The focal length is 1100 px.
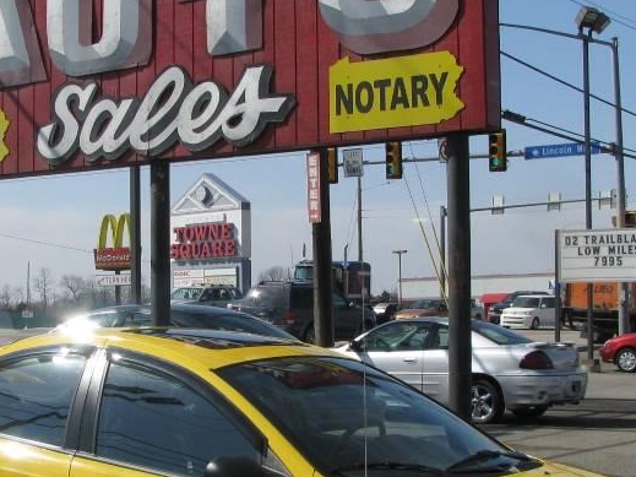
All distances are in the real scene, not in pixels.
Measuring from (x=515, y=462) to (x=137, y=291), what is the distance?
19.1m

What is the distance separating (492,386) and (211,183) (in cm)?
3582

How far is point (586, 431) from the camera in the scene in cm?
1487

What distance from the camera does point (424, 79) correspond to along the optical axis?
924 cm

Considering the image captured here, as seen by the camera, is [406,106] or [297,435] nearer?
[297,435]

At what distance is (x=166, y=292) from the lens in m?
10.5

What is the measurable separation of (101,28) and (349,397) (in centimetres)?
693

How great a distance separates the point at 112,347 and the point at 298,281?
101ft

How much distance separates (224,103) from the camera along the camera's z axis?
33.1 feet

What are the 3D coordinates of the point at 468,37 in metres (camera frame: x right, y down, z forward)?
(1.22, -1.62, 9.08)

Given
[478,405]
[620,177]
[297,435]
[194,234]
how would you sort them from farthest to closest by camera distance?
[194,234]
[620,177]
[478,405]
[297,435]

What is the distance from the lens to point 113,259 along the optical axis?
153ft

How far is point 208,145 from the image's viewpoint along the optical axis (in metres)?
10.2

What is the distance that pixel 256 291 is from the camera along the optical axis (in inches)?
1339

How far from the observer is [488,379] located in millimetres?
15576

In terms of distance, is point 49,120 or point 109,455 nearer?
point 109,455

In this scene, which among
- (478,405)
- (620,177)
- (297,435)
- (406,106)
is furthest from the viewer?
(620,177)

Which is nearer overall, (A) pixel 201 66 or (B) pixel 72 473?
(B) pixel 72 473

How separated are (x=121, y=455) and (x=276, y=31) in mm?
5924

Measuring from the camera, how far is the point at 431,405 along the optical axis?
555 centimetres

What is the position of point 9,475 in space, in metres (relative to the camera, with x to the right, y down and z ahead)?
(-1.41, 1.08, 4.94)

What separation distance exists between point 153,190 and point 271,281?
24.1 metres

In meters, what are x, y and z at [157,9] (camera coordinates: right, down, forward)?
(-1.53, -2.18, 10.54)
